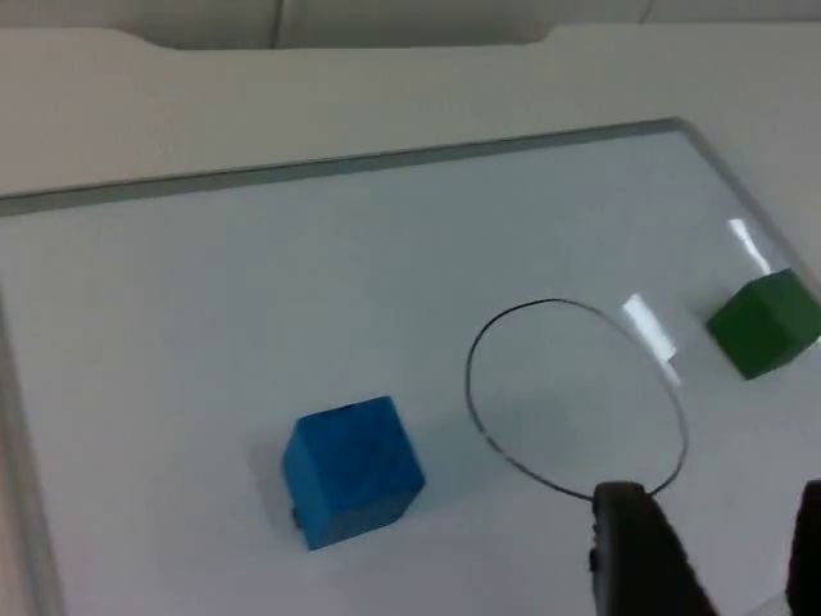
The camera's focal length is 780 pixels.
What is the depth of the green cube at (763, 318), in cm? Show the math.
True span ≈ 5.5 cm
Endpoints: (740, 290), (795, 356)
Span in the image = √((795 - 740)² + (356 - 290)²) = 86 px
Distance = focal length · true span / span in the image = 780 · 5.5 / 86 = 49.9 cm
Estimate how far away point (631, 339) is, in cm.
53.8
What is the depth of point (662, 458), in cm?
48.5
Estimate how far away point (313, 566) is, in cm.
38.2
